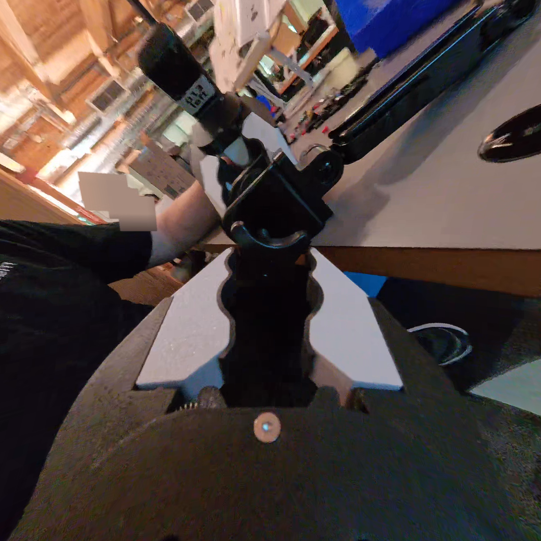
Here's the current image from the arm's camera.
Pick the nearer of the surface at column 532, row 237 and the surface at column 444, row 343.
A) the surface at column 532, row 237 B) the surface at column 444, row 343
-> A
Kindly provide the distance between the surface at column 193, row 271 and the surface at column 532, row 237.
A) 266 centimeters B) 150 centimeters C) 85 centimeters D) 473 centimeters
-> B
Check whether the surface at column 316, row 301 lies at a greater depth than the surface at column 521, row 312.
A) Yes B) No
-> B
